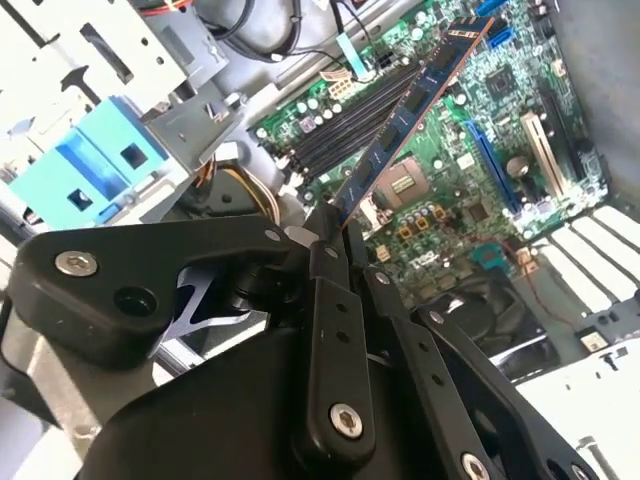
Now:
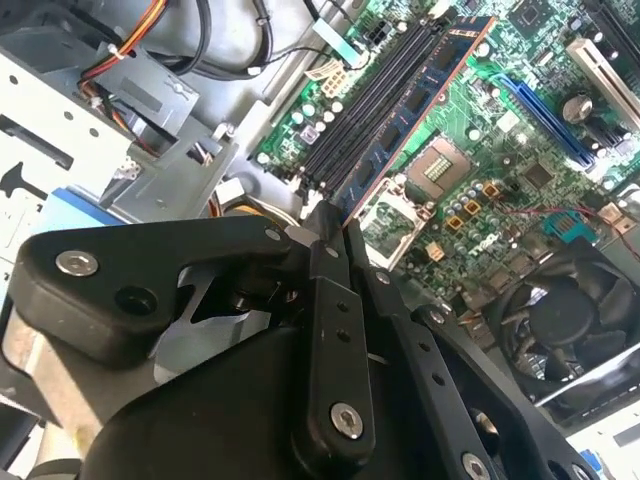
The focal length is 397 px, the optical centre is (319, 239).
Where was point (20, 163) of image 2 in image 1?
[86, 66]
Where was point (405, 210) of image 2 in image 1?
[368, 211]
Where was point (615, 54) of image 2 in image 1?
[552, 133]
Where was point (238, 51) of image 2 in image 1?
[266, 37]
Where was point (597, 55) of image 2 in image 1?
[540, 129]
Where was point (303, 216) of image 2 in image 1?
[281, 194]
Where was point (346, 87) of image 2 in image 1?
[348, 95]
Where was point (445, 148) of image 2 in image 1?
[413, 168]
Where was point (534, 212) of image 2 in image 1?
[468, 241]
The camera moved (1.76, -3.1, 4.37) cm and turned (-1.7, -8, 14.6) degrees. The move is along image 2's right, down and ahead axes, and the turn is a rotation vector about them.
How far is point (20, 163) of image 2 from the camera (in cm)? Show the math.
Same point in image 1: (86, 66)
Lens distortion: small
With the camera's turn undone = (86, 66) rotated by (1.7, 8, -14.6) degrees = (119, 119)
Parallax in x = 119 − 20 = 99 px
Pixels from centre = 119 − 319 = -200 px
Depth = (focal length × move right − pixels from centre × move ahead) / parallax = (397 × 1.76 − (-200) × 4.37) / 99 = (698.72 − (-874)) / 99 = 1572.72 / 99 = 15.9 cm
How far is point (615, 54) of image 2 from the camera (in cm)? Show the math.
Same point in image 1: (552, 133)
Lens distortion: small
With the camera's turn undone = (552, 133) rotated by (1.7, 8, -14.6) degrees = (595, 41)
Parallax in x = 595 − 615 = -20 px
Pixels from centre = 595 − 319 = 276 px
Depth = (focal length × move right − pixels from centre × move ahead) / parallax = (397 × 1.76 − 276 × 4.37) / (-20) = (698.72 − 1206.12) / (-20) = -507.4 / (-20) = 25.4 cm
